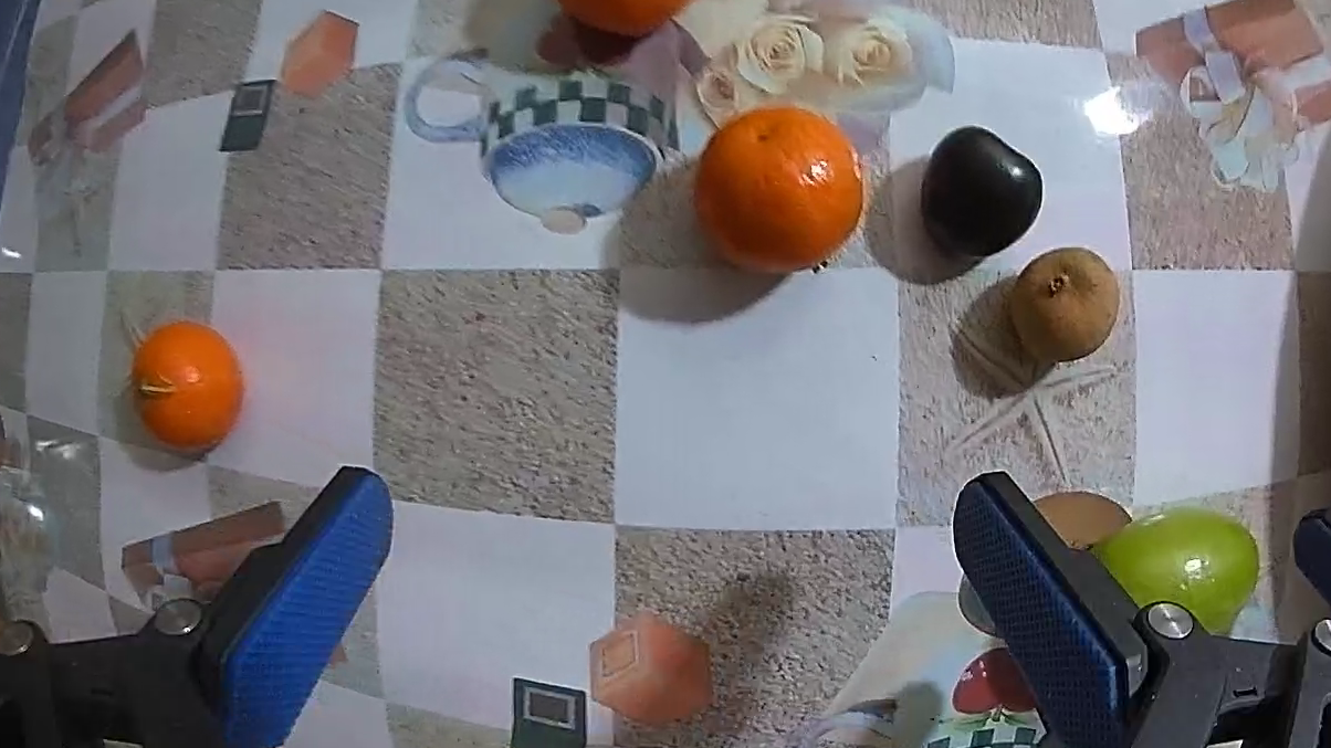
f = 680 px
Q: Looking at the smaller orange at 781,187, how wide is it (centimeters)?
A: about 3 cm
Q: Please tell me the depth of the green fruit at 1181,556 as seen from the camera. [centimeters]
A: about 10 cm
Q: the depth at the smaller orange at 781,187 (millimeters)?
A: about 130 mm
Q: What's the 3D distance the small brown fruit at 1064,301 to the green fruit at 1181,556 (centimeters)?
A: about 6 cm
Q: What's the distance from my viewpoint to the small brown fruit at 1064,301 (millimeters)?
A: about 127 mm
